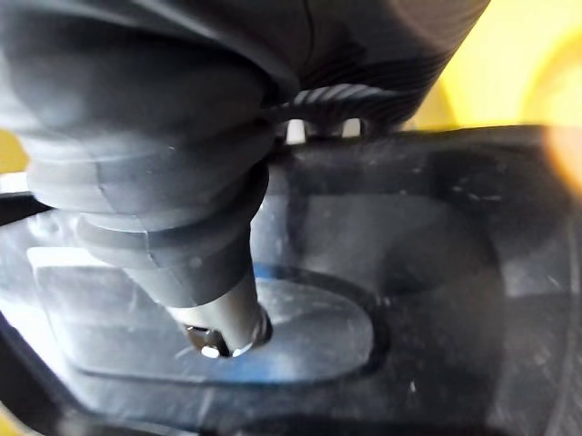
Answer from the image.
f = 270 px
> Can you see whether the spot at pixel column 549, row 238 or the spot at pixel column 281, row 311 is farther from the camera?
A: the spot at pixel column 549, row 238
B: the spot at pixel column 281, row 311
B
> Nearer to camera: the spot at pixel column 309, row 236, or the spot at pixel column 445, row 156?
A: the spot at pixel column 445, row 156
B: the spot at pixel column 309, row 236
A
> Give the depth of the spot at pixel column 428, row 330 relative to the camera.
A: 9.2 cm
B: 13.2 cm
B
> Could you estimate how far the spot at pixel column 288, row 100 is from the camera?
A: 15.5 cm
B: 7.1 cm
B
